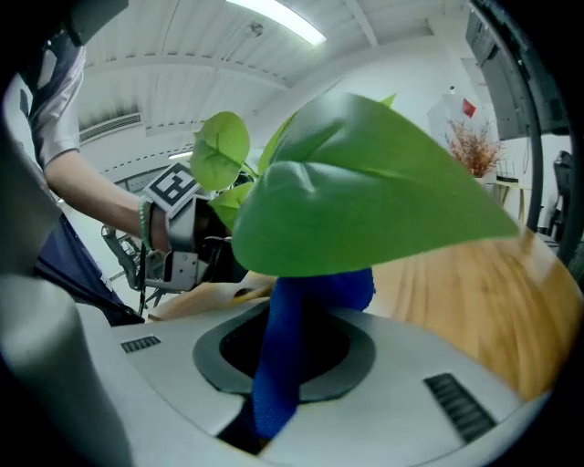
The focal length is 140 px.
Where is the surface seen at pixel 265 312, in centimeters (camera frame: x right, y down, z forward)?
(-1.7, 5.3, 8.4)

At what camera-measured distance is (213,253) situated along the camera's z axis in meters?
0.168

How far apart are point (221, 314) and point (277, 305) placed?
37 millimetres

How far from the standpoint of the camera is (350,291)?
97 millimetres

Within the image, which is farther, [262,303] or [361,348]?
[262,303]

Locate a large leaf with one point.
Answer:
[365, 201]

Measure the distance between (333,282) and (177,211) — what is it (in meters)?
0.161

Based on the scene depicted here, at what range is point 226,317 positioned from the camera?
6.9 cm

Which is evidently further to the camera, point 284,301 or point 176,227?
point 176,227

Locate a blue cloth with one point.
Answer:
(284, 365)

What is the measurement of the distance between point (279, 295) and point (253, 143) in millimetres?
3503

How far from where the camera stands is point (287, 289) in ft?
0.307

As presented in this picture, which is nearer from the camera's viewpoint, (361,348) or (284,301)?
(361,348)

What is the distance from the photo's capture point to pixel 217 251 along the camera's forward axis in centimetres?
17.0

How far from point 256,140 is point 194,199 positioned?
3.318 metres

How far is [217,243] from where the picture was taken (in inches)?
6.36

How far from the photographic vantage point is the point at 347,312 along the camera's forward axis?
7.8 cm

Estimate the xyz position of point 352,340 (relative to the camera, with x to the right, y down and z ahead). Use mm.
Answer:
(29, 51, 52)

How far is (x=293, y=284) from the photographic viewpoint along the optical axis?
0.095 meters
